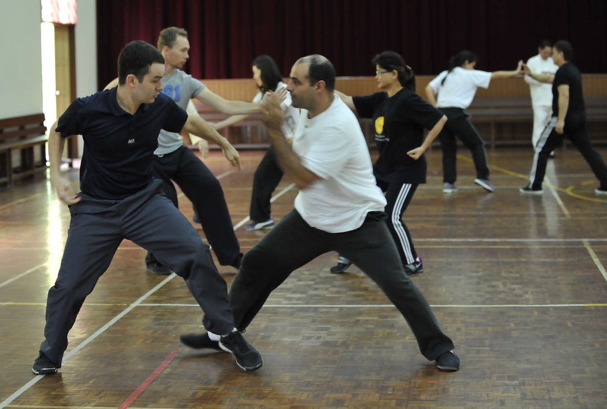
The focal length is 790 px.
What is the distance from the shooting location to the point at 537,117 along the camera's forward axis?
501 inches

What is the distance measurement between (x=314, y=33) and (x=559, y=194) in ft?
28.2

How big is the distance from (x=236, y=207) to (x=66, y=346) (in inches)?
200

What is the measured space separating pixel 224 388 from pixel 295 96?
4.63 ft

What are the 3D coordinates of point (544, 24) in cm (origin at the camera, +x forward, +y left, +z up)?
(1625, -494, 371)

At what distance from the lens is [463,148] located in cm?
1484

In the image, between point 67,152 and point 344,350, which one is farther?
point 67,152

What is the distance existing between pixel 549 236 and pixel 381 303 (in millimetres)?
2583

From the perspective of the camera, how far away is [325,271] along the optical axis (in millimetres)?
6023

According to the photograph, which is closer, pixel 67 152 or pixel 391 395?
pixel 391 395

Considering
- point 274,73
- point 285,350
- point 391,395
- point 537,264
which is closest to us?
point 391,395

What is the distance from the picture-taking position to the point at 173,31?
18.7ft

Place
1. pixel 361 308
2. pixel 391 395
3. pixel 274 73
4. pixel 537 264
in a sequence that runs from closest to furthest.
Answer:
pixel 391 395
pixel 361 308
pixel 537 264
pixel 274 73

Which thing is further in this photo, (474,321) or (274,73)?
(274,73)

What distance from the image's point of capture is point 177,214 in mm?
3982

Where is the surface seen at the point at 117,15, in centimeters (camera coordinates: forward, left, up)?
(1633, 384, 391)

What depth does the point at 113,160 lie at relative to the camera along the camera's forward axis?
388cm

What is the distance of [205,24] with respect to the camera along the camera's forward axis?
16.7 meters

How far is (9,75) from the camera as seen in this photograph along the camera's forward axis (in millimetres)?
11289

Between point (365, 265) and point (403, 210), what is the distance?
78.9 inches

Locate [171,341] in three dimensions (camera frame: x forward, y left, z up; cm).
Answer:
(440, 73, -76)

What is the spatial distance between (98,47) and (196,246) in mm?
13240

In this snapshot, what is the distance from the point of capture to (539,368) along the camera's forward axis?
3.86 meters
